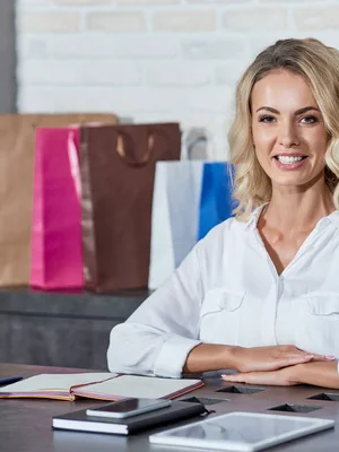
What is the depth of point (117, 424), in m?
1.916
